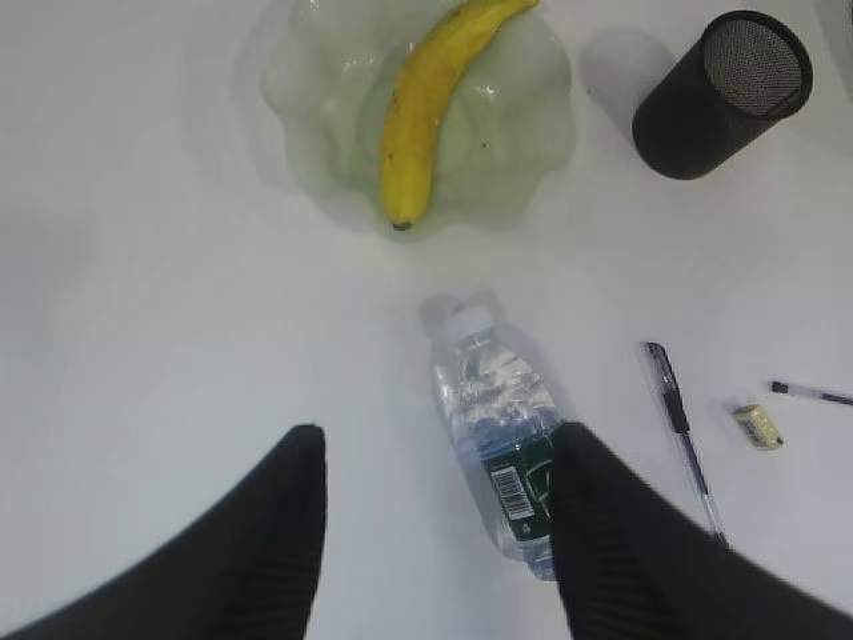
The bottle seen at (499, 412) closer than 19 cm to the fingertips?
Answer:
no
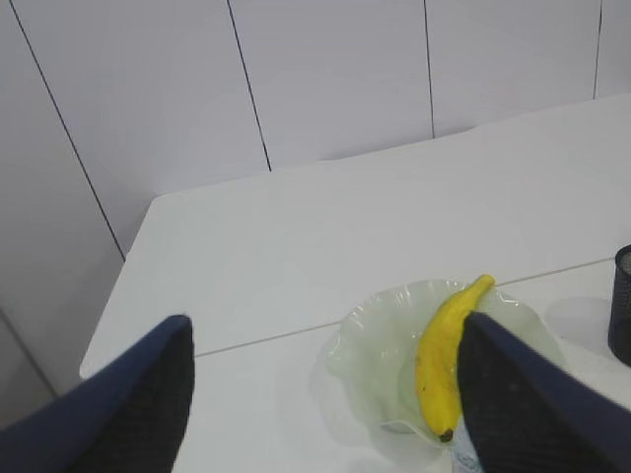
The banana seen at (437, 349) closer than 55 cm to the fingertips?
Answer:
yes
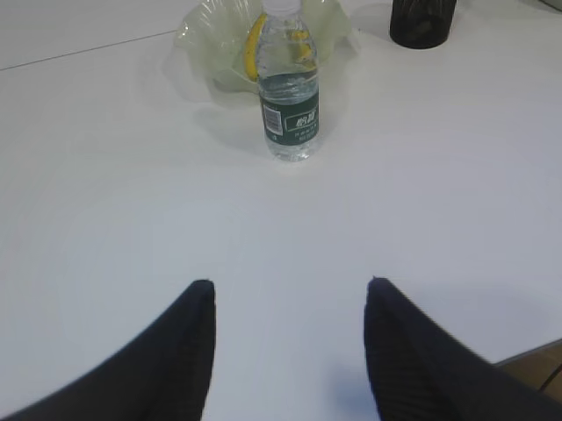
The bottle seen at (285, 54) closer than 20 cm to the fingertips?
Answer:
no
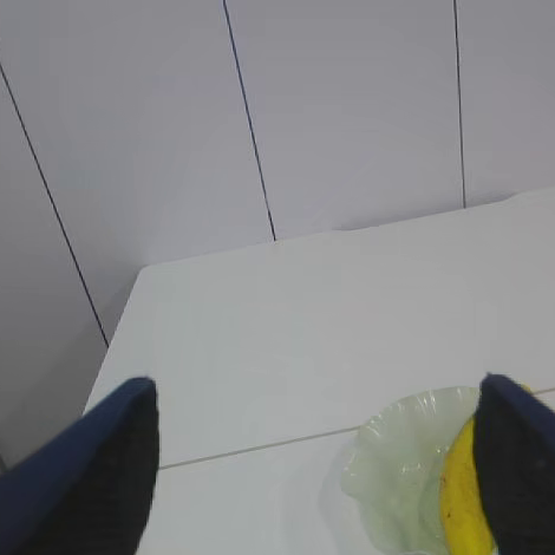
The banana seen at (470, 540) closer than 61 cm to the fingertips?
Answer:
yes
